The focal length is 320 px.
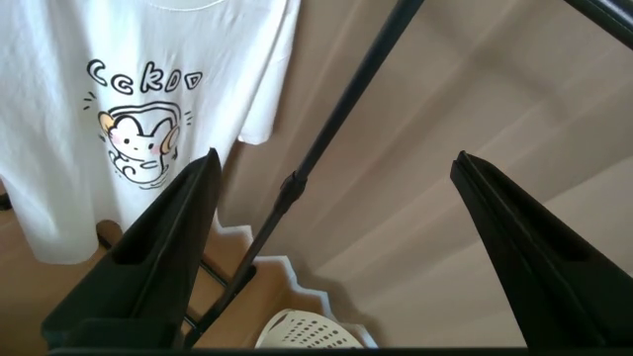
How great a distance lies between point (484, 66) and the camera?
0.48 metres

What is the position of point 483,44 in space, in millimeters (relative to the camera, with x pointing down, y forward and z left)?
(-199, 463, -251)

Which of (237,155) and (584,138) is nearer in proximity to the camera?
(584,138)

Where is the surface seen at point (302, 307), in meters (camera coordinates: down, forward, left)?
(0.501, 1.238, 0.045)

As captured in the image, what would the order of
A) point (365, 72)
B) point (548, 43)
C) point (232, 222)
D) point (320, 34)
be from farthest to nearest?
point (232, 222) > point (320, 34) > point (548, 43) > point (365, 72)

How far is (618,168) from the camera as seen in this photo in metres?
0.45

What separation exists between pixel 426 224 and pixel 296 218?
0.42m

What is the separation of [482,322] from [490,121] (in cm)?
58.1

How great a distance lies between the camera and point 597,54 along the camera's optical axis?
0.39 meters

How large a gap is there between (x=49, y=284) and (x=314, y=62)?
1.05 metres

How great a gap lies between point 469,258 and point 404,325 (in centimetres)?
42.3

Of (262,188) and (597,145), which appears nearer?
(597,145)

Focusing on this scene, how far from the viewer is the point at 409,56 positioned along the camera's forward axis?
52.6 cm

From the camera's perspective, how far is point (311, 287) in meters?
1.21

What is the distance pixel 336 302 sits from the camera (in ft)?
3.81

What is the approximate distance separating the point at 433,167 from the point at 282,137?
39.0cm

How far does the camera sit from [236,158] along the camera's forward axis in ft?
3.21

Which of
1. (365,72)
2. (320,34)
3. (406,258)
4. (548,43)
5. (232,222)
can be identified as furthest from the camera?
(232,222)

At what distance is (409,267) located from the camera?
33.72 inches

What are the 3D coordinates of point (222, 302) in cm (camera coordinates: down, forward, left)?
(41.0, 105.3, 30.5)

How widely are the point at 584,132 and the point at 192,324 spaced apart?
3.694 feet

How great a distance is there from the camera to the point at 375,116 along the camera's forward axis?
638 millimetres

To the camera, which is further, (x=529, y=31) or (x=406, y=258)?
(x=406, y=258)
